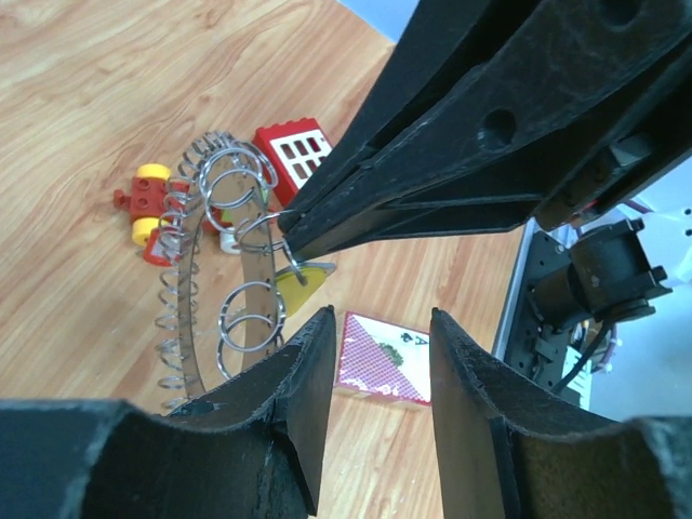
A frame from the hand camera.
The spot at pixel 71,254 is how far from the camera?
35.2 cm.
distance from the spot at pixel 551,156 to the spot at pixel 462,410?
7.1 cm.
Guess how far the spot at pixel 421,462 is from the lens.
38.9 cm.
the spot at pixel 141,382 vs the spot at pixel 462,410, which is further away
The spot at pixel 141,382.
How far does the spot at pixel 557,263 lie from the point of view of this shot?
54.9 cm.
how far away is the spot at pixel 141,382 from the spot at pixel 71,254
10.5 cm.
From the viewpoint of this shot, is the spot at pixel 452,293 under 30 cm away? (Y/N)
N.
